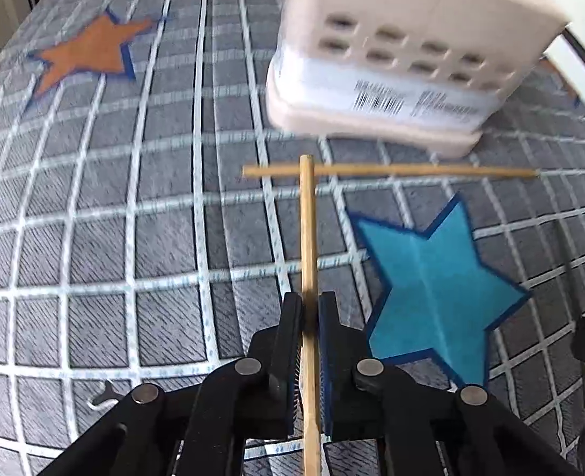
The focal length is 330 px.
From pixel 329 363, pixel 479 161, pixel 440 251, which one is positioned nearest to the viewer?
pixel 329 363

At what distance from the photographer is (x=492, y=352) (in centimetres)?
16.0

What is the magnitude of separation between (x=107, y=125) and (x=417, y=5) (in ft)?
0.648

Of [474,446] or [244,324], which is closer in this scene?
[474,446]

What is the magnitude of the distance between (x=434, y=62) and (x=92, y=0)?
381mm

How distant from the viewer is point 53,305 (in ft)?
0.456

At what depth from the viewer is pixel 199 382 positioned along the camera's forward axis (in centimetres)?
13.8

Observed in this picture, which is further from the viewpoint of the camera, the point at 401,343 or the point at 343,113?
the point at 343,113

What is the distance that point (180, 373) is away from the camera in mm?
138

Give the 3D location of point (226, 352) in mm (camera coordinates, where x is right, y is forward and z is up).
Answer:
(-31, 145, -53)

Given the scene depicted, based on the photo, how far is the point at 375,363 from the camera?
8.2 cm

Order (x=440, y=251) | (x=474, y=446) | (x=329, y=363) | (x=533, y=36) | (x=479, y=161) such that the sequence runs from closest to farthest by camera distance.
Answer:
1. (x=474, y=446)
2. (x=329, y=363)
3. (x=533, y=36)
4. (x=440, y=251)
5. (x=479, y=161)

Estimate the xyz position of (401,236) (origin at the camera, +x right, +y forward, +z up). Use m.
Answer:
(0.062, 0.183, 0.000)

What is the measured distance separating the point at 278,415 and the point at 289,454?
8.3cm

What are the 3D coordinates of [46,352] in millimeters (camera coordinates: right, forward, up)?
(-127, 129, -60)

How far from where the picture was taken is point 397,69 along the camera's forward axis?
0.498ft

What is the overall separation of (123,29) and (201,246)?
9.35 inches

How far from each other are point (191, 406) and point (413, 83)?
18.0 centimetres

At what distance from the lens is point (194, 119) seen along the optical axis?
19.7cm

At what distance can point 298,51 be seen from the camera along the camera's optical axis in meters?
0.152

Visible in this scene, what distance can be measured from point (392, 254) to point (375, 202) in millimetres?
33

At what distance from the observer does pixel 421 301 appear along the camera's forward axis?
0.168 meters

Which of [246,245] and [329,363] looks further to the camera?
[246,245]
